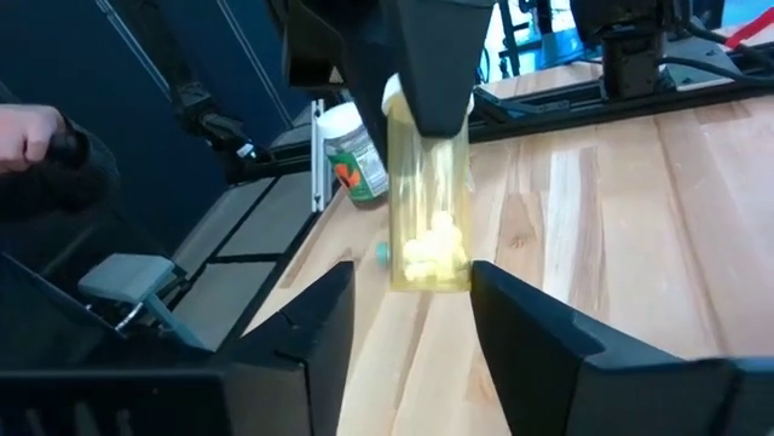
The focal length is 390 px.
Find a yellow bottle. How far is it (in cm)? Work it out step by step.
Position in the image: (428, 161)
Edge pixels: (389, 185), (469, 181)
Size in pixels = √((469 − 389)² + (185 − 181)²) = 80 px
True size ≈ 2.1 cm
Distance from the camera = focal length × true size ÷ size in pixels = 390 × 2.1 ÷ 80 = 10.2 cm
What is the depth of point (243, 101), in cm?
301.3
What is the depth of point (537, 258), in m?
0.320
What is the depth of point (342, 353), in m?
0.085
